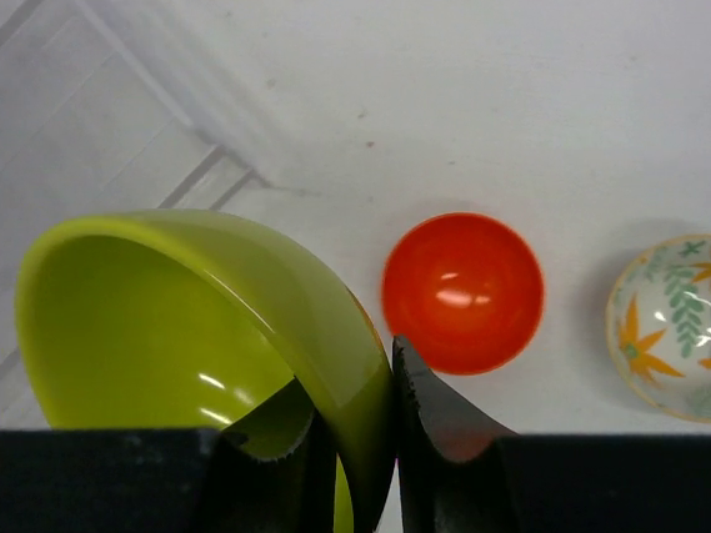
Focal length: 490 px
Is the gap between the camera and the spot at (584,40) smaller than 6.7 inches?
No.

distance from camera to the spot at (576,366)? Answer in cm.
37 centimeters or so.

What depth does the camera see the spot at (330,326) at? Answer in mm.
About 100 millimeters.

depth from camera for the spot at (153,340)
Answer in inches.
Estimated at 6 inches.

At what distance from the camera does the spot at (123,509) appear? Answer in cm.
3 centimeters from the camera.

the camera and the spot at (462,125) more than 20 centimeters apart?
Yes.

